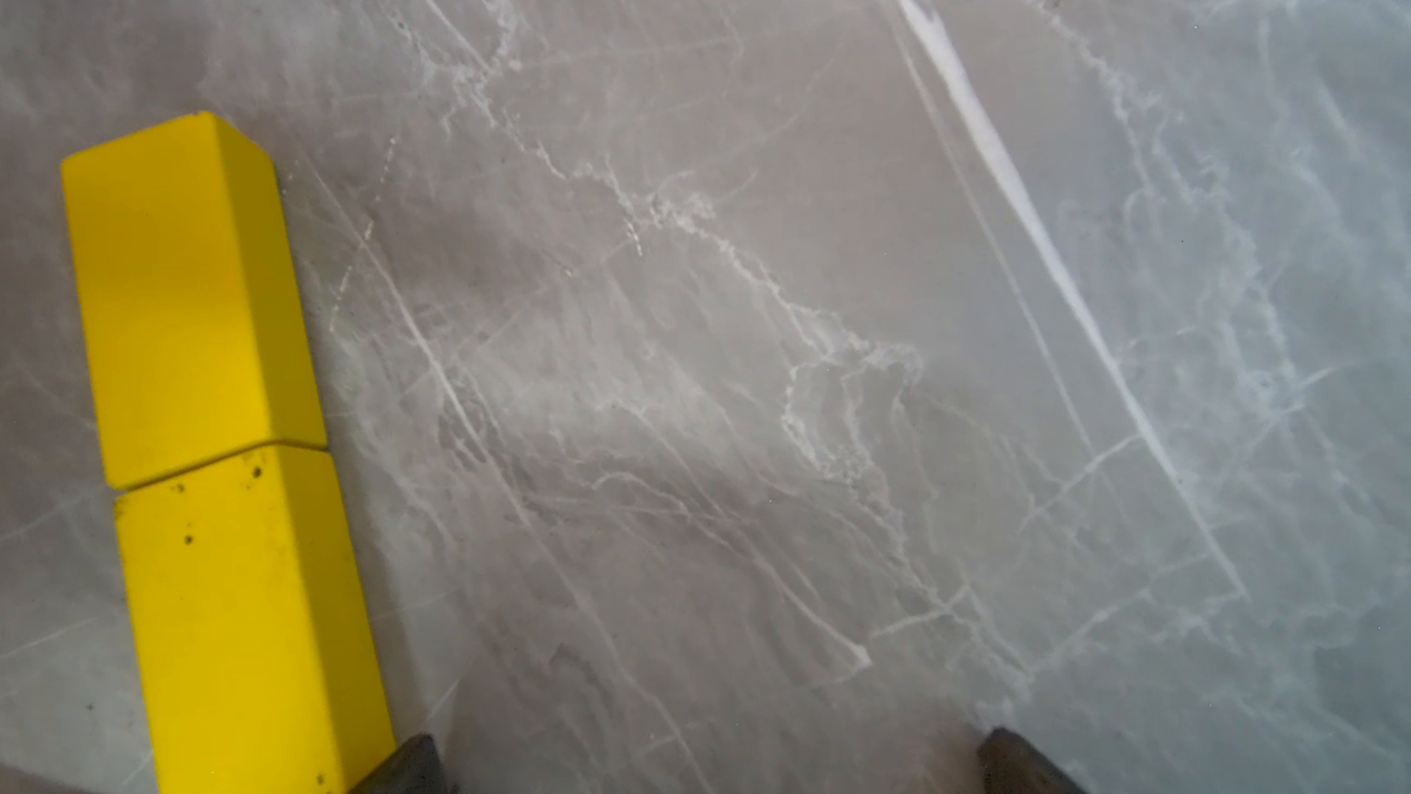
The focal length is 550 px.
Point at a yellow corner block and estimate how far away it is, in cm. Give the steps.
Location: (191, 311)
Opposite edges: (151, 128), (216, 458)
Size in pixels = √((216 − 151)² + (458 − 128)²) = 336 px
Real size ≈ 6.1 cm
Distance from the camera = focal length × real size ÷ size in pixels = 550 × 6.1 ÷ 336 = 10.0 cm
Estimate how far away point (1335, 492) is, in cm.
10.4
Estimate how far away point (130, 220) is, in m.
0.101
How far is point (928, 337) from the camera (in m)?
0.110
